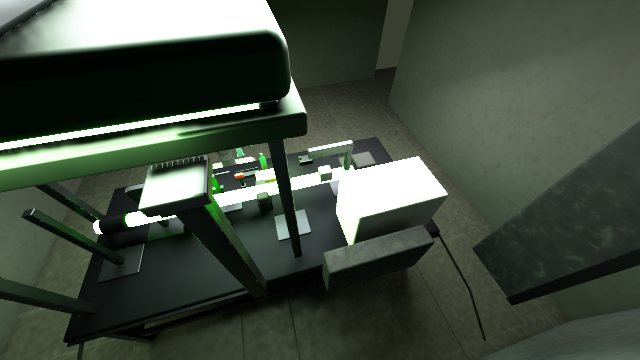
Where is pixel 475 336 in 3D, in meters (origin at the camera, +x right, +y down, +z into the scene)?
(1.369, 1.378, 2.026)

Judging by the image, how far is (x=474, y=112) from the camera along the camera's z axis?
101.74 inches

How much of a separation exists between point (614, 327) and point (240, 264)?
2.254 metres

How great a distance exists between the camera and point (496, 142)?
2.410 metres

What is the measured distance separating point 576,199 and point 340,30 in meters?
4.130

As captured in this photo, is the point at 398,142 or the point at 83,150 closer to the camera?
the point at 83,150

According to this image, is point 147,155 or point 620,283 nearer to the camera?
point 147,155

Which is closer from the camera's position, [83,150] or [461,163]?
[83,150]

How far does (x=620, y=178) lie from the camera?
0.889 meters

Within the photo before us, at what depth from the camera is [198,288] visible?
1.550 metres

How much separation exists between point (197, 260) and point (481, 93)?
3.114m

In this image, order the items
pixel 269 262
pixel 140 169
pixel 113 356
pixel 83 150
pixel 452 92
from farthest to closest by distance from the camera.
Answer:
1. pixel 140 169
2. pixel 452 92
3. pixel 113 356
4. pixel 269 262
5. pixel 83 150

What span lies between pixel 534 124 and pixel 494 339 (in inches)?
75.63

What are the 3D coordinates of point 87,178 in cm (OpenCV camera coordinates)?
(-320.3, -2.1, 317.0)

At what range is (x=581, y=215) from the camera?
103.2 centimetres

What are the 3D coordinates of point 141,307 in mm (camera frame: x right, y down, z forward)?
(-1147, 819, 1478)

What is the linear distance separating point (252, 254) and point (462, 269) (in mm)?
2130

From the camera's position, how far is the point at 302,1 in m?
3.576

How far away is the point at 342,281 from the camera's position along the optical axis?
1.400 metres

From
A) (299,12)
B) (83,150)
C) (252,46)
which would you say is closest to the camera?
(252,46)

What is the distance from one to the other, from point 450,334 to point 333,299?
106.2cm

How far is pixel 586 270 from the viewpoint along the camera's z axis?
1054mm

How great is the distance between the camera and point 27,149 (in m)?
0.597
